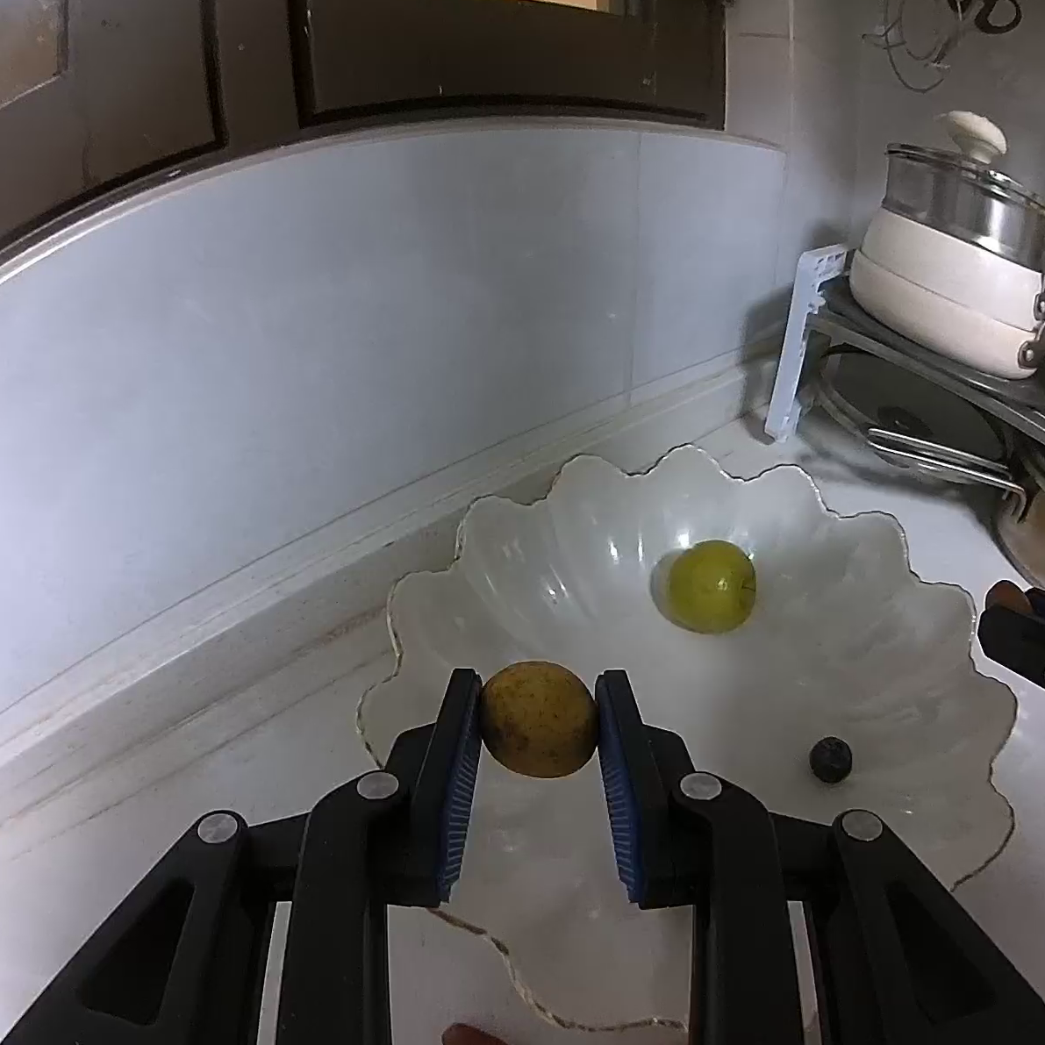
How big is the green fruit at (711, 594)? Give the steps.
True span: about 4.7 cm
Endpoints: (711, 540), (711, 633)
Apparent span = 633 - 540 = 93 px
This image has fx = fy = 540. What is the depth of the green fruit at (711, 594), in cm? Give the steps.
Distance = focal length * true span / apparent span = 540 * 4.7 / 93 = 27.3 cm
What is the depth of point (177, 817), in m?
0.21
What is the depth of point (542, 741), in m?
0.10
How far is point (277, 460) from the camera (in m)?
0.23
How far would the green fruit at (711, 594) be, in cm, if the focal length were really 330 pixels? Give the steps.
Distance = focal length * true span / apparent span = 330 * 4.7 / 93 = 16.7 cm
